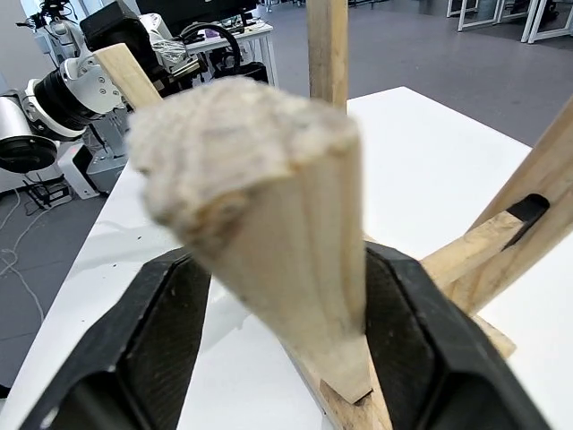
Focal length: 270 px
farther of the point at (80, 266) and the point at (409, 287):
the point at (80, 266)
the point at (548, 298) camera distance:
24.2 cm
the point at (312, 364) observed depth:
9.4 cm
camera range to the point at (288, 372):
22.7 cm
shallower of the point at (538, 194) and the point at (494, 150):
the point at (538, 194)
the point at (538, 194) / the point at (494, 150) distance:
38.1 cm
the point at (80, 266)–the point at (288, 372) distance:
34.7 cm
